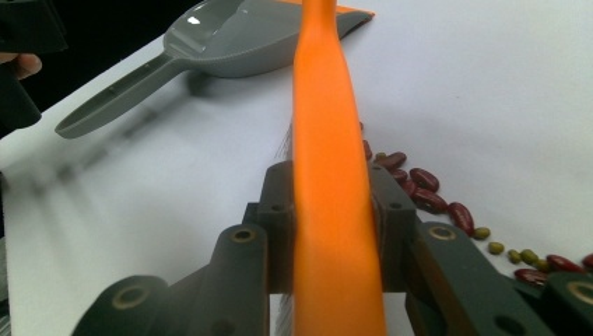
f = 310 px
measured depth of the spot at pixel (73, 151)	27.6 centimetres.
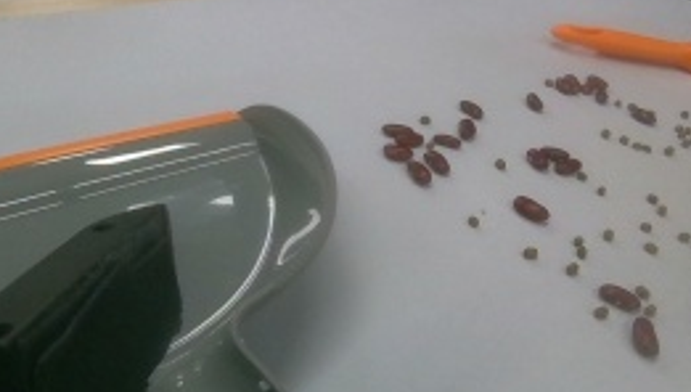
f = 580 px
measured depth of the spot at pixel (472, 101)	33.2 centimetres.
